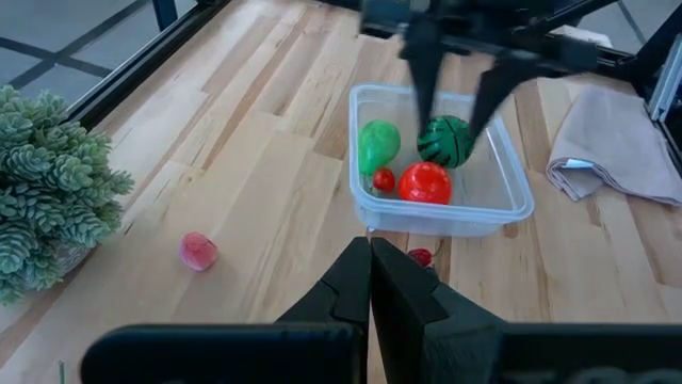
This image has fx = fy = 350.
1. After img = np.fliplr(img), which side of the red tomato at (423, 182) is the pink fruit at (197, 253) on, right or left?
Right.
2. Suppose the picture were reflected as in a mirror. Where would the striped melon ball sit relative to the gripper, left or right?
Left.
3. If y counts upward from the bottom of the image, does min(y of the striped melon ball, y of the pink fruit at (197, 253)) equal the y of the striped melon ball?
No.
